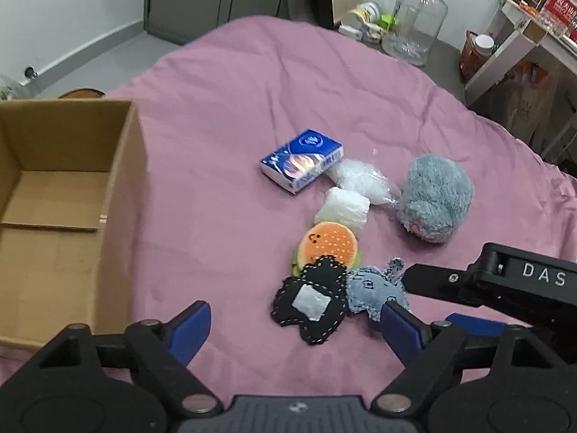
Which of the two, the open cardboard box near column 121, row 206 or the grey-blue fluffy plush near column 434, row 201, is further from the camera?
The farther one is the grey-blue fluffy plush.
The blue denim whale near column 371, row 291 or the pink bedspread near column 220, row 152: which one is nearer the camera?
The blue denim whale is closer to the camera.
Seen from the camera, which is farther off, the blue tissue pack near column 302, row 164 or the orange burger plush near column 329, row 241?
The blue tissue pack is further away.
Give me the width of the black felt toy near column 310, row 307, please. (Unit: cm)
I'd estimate 5.4 cm.
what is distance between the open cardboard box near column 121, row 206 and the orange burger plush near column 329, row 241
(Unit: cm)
I'd say 16.5 cm.
